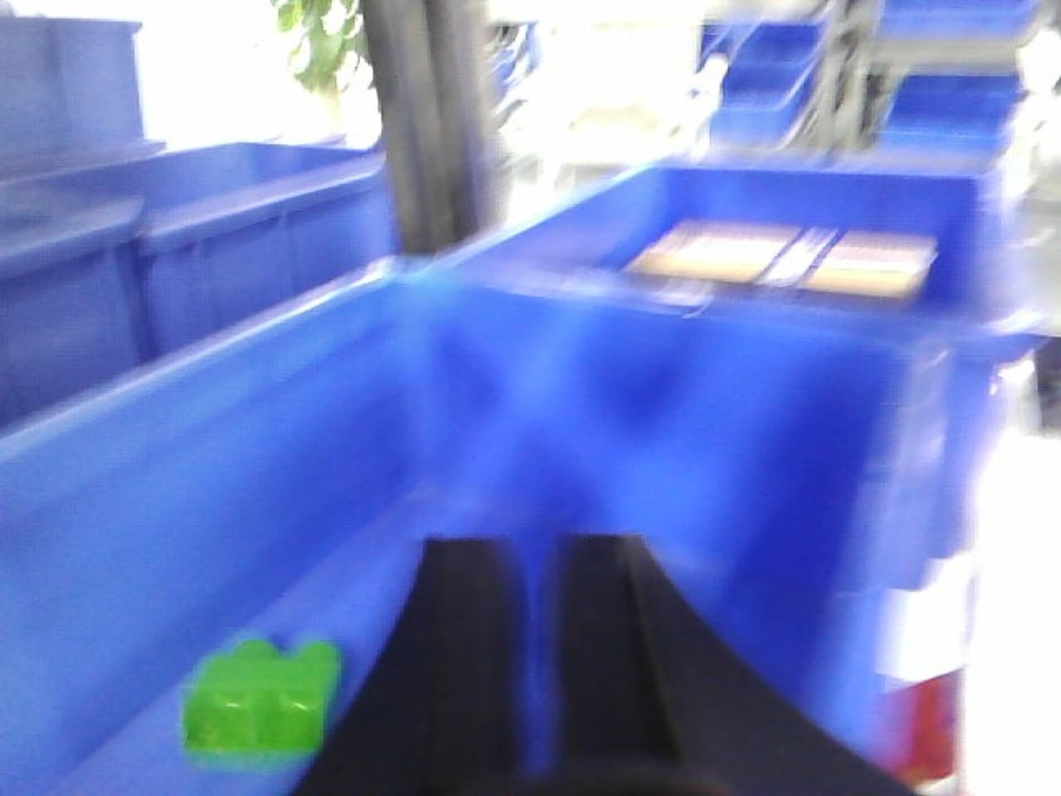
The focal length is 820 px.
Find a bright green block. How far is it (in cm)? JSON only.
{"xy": [256, 700], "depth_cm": 38.5}
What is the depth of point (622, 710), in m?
0.08
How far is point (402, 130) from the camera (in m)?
0.76
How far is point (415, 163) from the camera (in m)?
0.77
